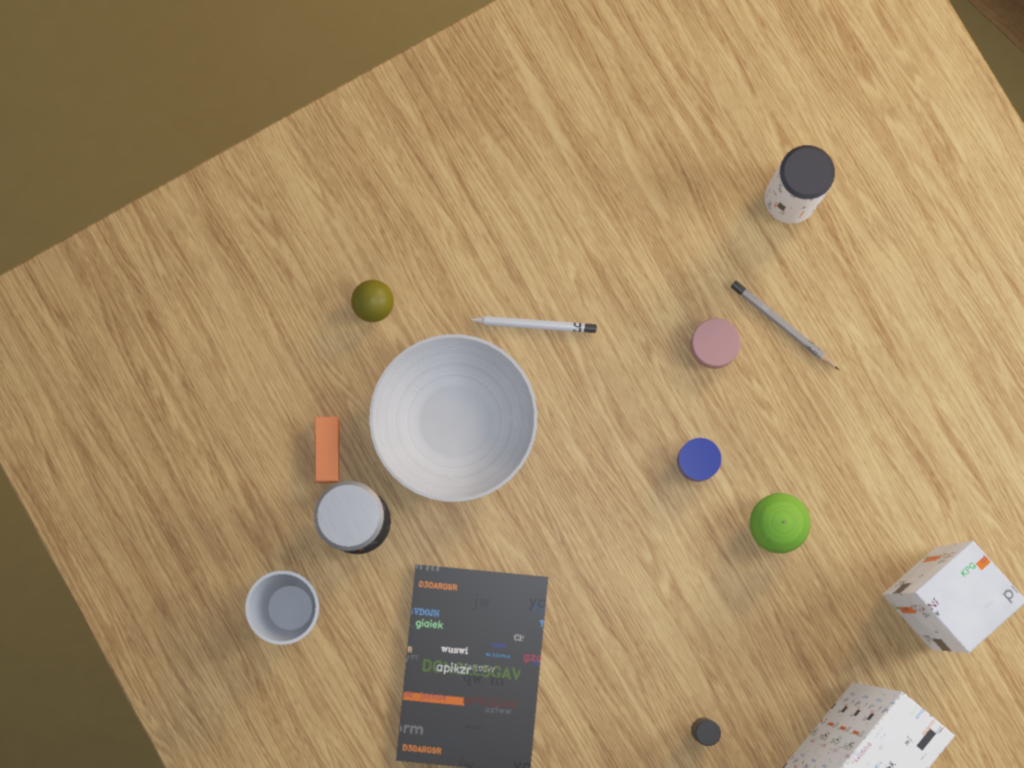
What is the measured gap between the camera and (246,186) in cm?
217.0

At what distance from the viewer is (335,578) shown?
6.978ft

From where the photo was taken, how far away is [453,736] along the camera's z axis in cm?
209.8

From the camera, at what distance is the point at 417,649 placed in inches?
82.98

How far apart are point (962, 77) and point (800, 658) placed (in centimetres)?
61.3

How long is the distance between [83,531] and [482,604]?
1.330 ft

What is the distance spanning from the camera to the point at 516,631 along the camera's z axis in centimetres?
210.9

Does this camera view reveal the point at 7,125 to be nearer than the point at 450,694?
No

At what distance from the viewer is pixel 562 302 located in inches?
84.89

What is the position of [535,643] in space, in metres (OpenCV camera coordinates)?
(0.023, 0.256, 2.108)

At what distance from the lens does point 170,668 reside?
211.8 centimetres

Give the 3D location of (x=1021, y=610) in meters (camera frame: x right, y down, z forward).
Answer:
(0.506, 0.225, 2.121)

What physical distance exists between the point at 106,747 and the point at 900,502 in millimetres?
1344

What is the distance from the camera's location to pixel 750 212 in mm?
2165

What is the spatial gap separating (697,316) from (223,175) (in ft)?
1.645

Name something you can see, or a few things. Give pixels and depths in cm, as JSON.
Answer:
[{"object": "cylinder", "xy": [715, 343], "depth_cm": 212.9}, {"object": "ball", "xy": [372, 301], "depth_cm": 211.4}]

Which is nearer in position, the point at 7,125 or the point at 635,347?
the point at 635,347
